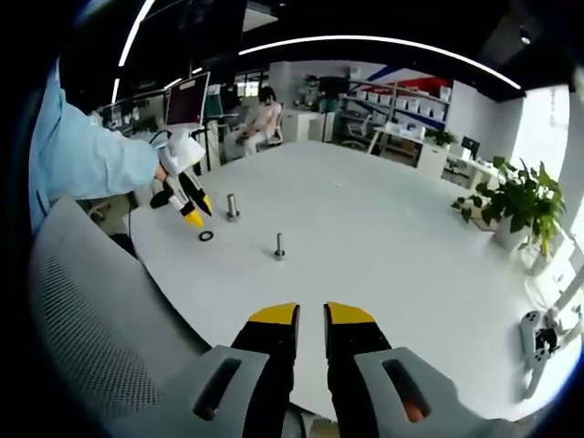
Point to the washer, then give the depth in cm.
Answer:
(206,236), 40.0 cm

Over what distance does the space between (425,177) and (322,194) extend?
0.68 m

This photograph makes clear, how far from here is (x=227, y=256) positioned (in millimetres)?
360

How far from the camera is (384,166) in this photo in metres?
0.93

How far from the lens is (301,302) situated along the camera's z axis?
293 millimetres

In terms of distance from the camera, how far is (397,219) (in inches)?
20.31

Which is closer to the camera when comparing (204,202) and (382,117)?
(204,202)

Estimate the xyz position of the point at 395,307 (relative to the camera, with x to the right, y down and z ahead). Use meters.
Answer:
(0.157, 0.157, 0.284)

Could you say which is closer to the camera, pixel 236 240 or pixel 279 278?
pixel 279 278

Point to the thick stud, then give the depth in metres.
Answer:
(232, 206), 0.435 metres

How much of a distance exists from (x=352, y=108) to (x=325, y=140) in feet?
5.81

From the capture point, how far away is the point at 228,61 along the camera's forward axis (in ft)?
4.61

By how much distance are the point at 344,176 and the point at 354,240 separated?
15.18 inches

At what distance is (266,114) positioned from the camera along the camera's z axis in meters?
2.26

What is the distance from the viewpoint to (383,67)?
3811mm

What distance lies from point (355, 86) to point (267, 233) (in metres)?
5.71

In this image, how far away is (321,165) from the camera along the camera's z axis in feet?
2.71

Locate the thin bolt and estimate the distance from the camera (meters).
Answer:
(279,245), 0.355 meters

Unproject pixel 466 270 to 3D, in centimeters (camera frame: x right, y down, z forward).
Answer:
(40.9, 13.3, 34.9)

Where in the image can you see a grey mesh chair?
(91,310)

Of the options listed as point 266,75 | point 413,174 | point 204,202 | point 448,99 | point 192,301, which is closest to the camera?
point 192,301
